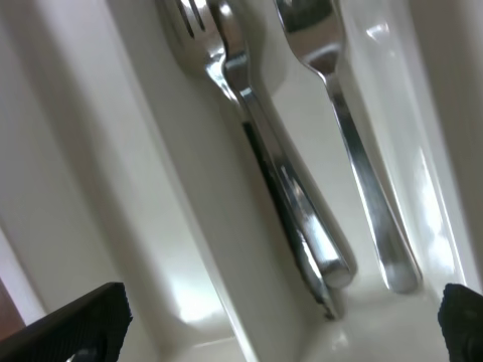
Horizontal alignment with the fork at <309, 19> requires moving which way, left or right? Confirmed: right.
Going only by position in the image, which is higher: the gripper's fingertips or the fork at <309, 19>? The fork at <309, 19> is higher in the image.
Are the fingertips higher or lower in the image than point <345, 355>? In the image, the fingertips appear higher than point <345, 355>.
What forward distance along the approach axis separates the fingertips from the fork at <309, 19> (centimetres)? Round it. The fork at <309, 19>: 10 cm.
